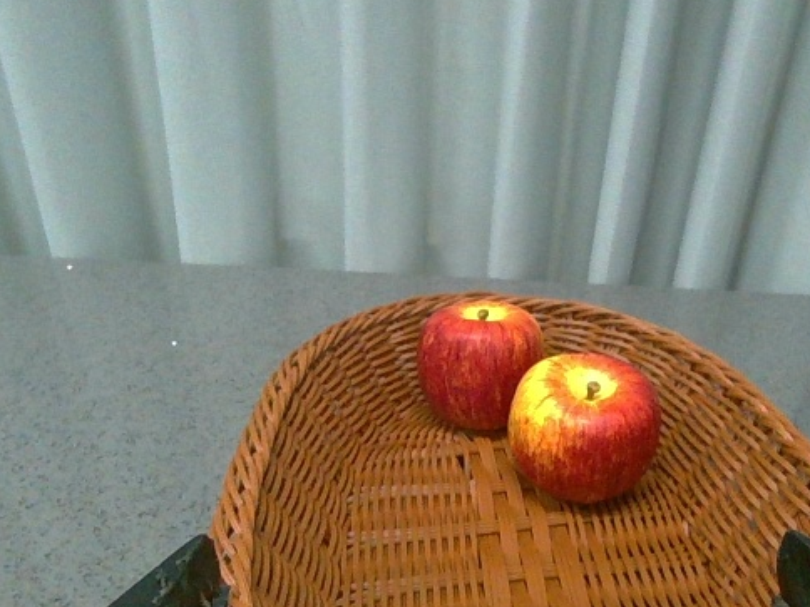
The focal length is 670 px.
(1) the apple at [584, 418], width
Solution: Around 7cm
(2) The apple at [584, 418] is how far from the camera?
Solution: Around 29cm
